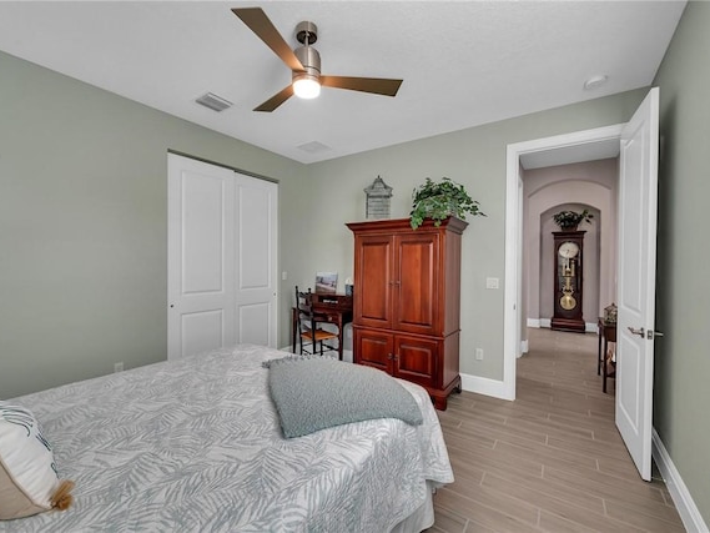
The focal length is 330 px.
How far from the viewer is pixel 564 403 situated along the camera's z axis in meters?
3.12

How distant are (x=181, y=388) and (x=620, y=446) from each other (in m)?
2.94

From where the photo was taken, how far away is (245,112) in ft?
9.98

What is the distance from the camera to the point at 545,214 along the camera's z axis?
22.4ft

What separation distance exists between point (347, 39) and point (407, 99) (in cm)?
92

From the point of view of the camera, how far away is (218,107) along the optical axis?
115 inches

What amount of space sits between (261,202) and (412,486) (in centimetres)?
341

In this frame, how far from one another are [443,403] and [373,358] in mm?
760

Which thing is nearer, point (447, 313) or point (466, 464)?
point (466, 464)

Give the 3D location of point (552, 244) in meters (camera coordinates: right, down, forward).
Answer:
(3.88, -0.45, 6.74)

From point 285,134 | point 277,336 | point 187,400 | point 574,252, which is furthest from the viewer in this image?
point 574,252

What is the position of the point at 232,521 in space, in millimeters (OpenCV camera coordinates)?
(-312, 646, 832)

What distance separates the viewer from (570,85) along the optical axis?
264cm

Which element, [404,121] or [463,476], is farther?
[404,121]

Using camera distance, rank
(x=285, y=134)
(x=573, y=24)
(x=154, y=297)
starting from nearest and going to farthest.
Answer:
(x=573, y=24), (x=154, y=297), (x=285, y=134)

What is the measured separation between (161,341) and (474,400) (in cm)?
298

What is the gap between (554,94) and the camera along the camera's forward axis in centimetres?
277

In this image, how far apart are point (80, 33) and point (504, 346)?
4002 mm

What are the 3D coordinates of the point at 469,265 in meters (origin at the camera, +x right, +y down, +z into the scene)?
(1.17, -0.01, 3.45)

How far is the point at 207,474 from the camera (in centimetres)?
101

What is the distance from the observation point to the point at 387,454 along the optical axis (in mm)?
1273

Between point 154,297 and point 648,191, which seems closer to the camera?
point 648,191

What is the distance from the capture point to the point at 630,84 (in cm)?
264
